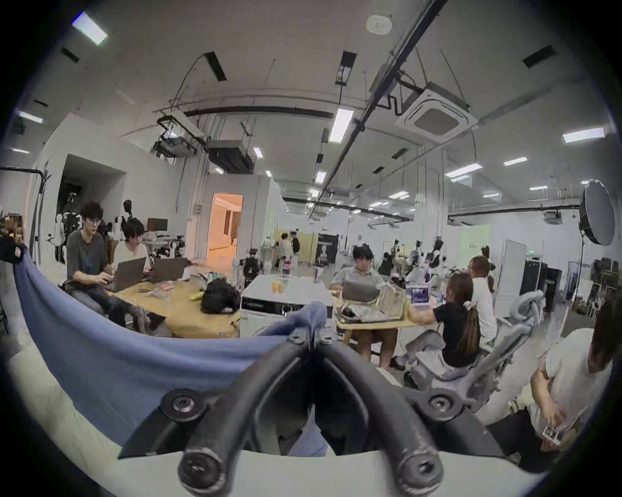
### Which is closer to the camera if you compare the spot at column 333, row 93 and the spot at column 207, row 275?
the spot at column 207, row 275

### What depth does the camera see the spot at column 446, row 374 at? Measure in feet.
2.6 ft

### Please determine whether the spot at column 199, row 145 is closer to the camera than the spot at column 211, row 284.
no

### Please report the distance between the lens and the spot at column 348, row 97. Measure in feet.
9.6 ft

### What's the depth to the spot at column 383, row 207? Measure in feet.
24.2 ft

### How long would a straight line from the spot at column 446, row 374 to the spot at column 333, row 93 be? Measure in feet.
14.9 ft

